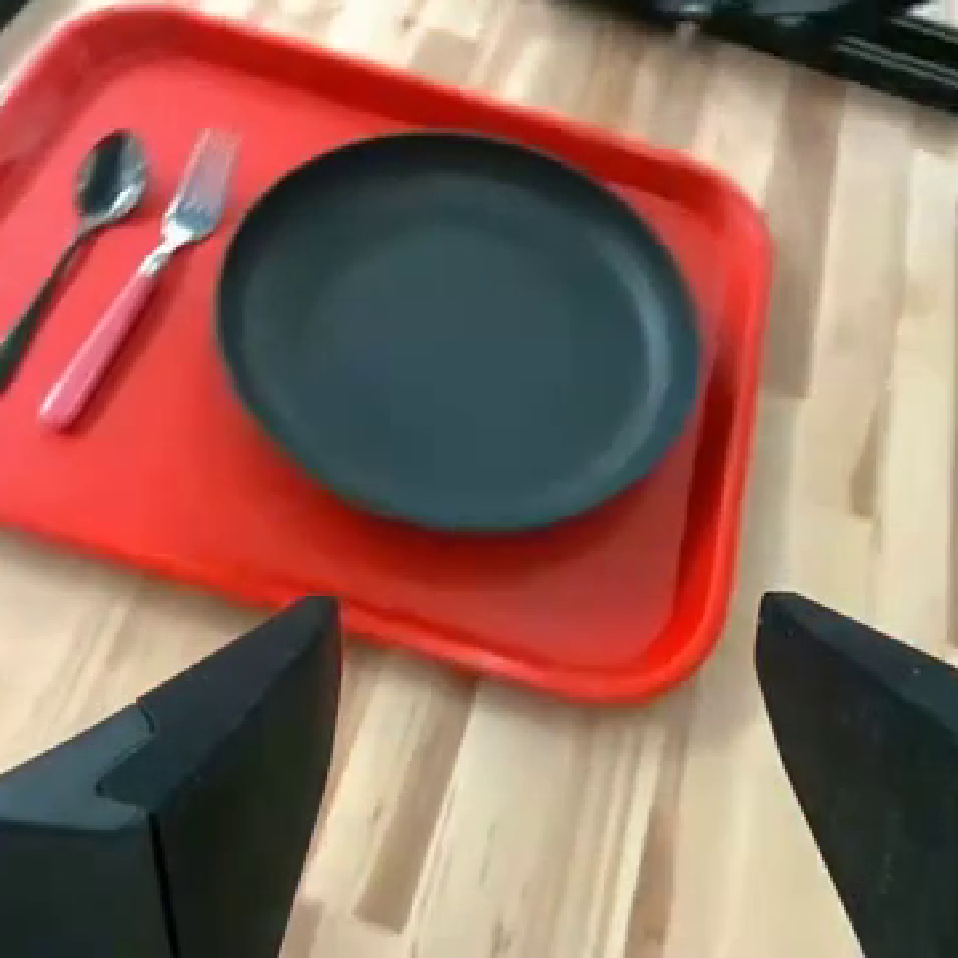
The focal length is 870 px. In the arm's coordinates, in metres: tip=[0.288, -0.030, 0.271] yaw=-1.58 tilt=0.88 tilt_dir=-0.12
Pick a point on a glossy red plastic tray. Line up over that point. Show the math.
Glossy red plastic tray: at (573, 610)
Spot straight below the gripper: (416, 879)
Error right in the image ≈ 0.072 m
Error up in the image ≈ 0.121 m
Image right, in the arm's axes = (cos(yaw), sin(yaw)) = (cos(-1.58), sin(-1.58)) = (-0.009, -1.000)
Image up, in the arm's axes = (-sin(yaw), cos(yaw)) = (1.000, -0.009)
Move = error right * image right + error up * image up = 0.072 * (-0.009, -1.000) + 0.121 * (1.000, -0.009) = (0.120, -0.073) m
Target = tip + move = (0.288, -0.030) + (0.120, -0.073) = (0.408, -0.103) m
Length of the move = sqrt(0.120^2 + (-0.073)^2) = 0.140 m
Lined up to begin with (within 0.02 m)? 0.140 >= 0.02, so no
